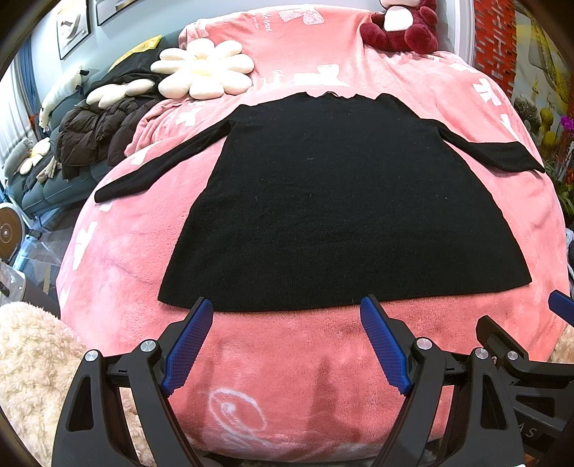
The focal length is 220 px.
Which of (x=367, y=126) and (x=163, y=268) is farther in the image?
(x=367, y=126)

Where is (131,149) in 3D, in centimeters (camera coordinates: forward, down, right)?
(58.0, -32.2, -55.3)

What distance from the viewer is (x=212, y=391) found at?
0.434 ft

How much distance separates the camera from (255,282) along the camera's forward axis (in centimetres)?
17.4

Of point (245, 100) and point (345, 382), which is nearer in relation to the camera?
point (345, 382)

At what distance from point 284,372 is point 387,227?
150 millimetres

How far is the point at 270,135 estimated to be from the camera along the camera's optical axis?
12.06 inches

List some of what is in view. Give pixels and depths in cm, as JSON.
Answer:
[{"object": "pink blanket", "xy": [323, 359], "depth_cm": 14.0}, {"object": "black knit dress", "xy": [341, 215], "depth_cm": 20.0}]

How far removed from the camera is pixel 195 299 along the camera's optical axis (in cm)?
17.0

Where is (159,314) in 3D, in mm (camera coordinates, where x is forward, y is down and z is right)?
(171, 68, -119)

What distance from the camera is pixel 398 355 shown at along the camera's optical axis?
0.221 feet

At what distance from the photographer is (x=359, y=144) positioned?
0.895ft

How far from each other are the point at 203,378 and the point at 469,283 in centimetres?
24.3

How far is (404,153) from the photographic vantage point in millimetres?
260

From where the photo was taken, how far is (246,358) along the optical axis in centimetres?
14.6

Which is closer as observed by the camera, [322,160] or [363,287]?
[363,287]

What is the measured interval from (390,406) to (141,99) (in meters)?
1.076

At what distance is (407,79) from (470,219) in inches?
29.52
